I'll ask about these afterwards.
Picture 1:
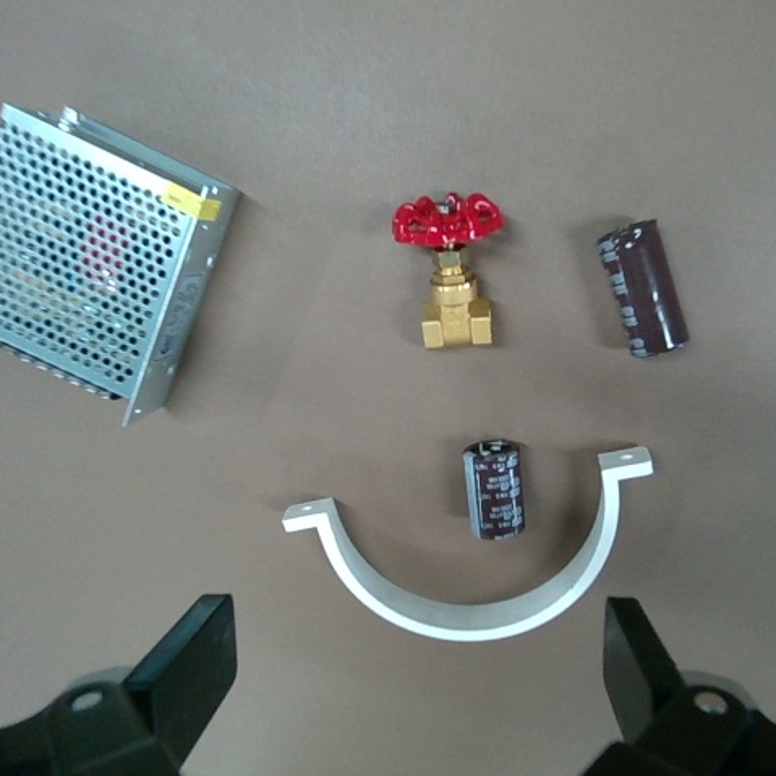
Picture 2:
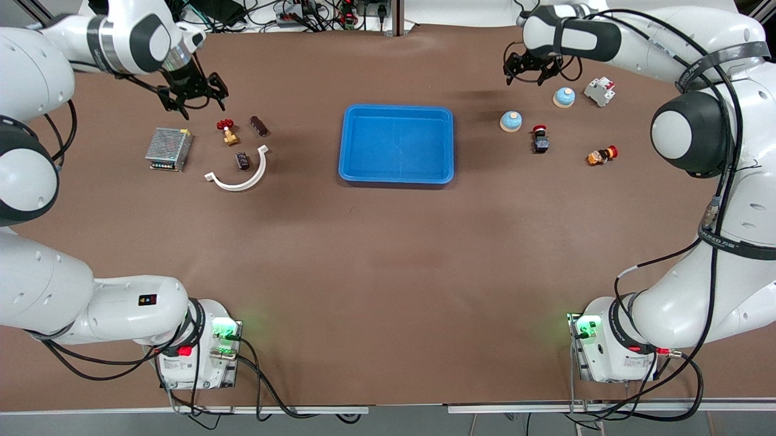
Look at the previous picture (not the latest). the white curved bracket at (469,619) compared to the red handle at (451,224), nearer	the red handle
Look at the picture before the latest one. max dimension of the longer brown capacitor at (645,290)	6.3 centimeters
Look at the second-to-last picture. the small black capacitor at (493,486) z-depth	32.3 centimeters
